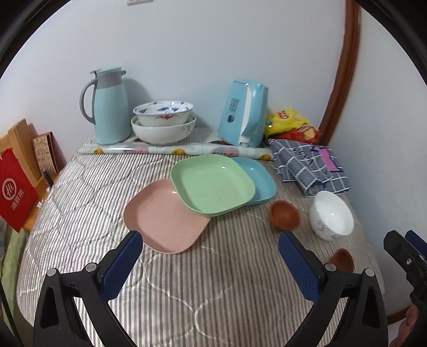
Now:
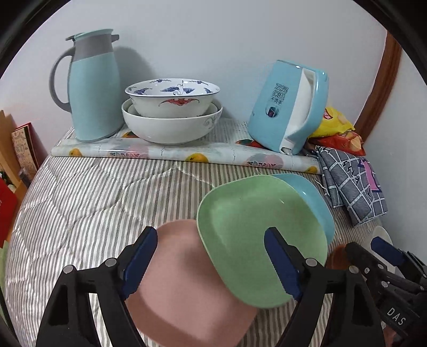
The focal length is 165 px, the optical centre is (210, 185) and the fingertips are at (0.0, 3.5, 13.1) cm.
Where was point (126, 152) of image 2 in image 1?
[134, 149]
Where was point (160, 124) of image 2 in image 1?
[155, 131]
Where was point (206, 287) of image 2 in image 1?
[178, 213]
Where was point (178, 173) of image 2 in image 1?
[166, 160]
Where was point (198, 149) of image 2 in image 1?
[180, 146]
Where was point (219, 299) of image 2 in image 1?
[185, 218]
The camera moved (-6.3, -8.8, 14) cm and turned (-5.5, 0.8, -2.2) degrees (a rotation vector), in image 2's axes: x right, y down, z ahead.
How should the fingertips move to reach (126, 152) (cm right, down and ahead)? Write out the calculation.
In image 1: (134, 149)
Lens distortion: too large to triangulate
Depth by eye ≈ 25.5 cm
Right of the camera ≈ -14.6 cm
Down from the camera ≈ -5.7 cm
Offset = (right, down, depth) - fingertips = (-14.6, -5.7, 25.5) - (0.0, 3.5, 13.1) = (-14.6, -9.2, 12.4) cm
Between the fingers? no
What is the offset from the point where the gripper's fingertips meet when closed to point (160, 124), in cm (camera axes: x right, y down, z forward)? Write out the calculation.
In image 1: (155, 131)
Lens distortion: too large to triangulate
Depth by eye ≈ 22.3 cm
Right of the camera ≈ -7.5 cm
Down from the camera ≈ -9.0 cm
Offset = (right, down, depth) - fingertips = (-7.5, -9.0, 22.3) - (0.0, 3.5, 13.1) = (-7.5, -12.5, 9.2) cm
Between the fingers? no
